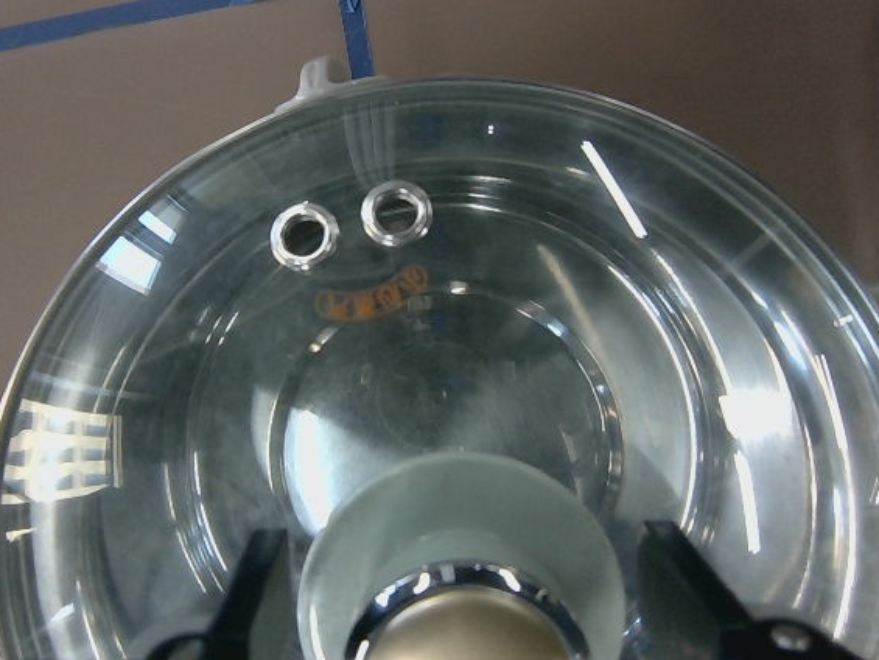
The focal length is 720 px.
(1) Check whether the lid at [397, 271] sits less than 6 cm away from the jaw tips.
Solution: no
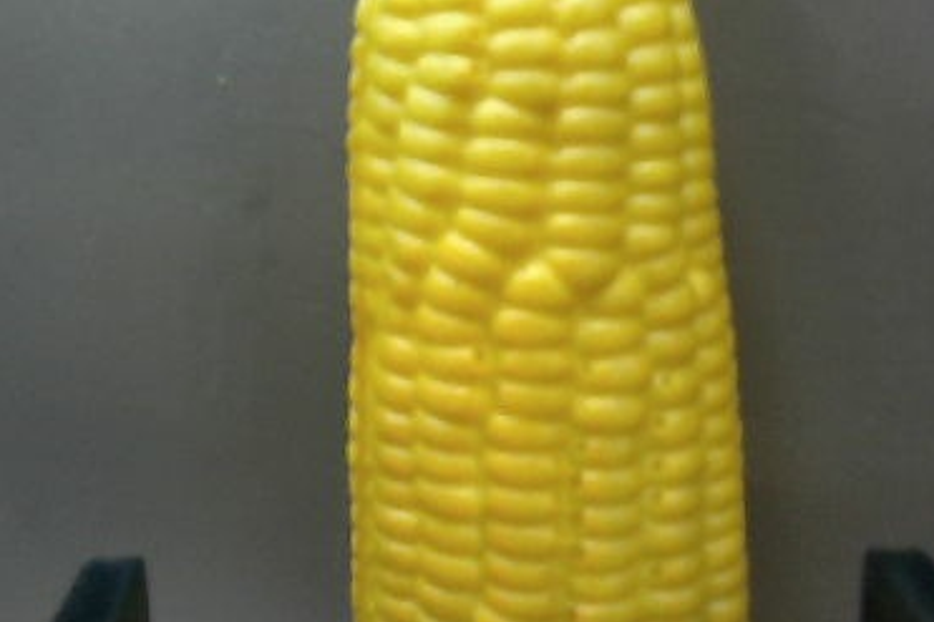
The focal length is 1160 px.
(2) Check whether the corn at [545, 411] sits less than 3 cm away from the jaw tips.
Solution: no
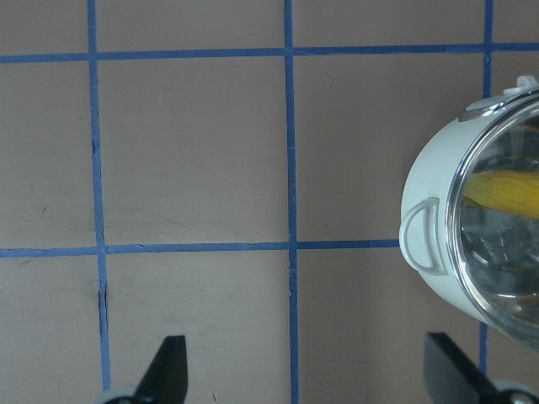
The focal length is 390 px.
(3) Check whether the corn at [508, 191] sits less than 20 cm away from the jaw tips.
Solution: no
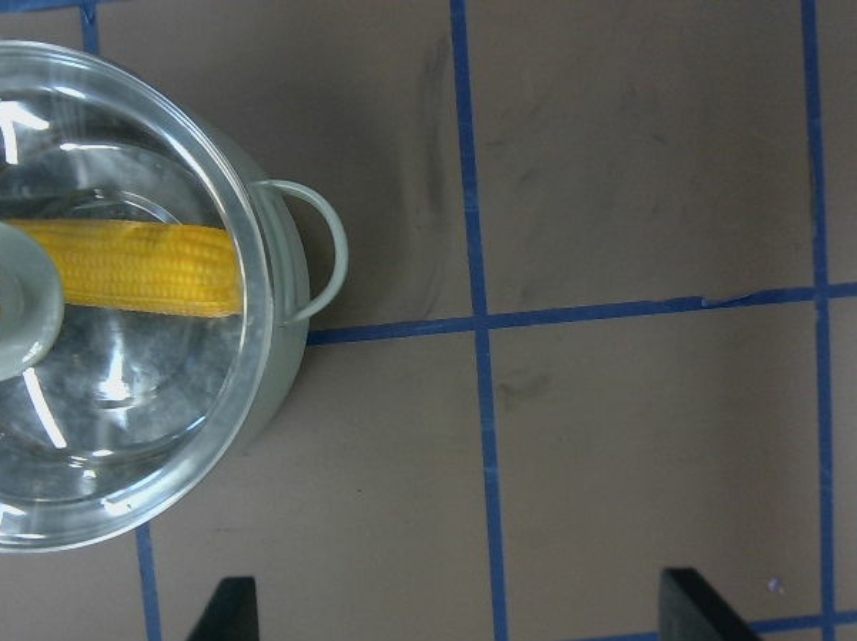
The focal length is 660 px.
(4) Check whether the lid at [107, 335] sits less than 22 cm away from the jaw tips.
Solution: no
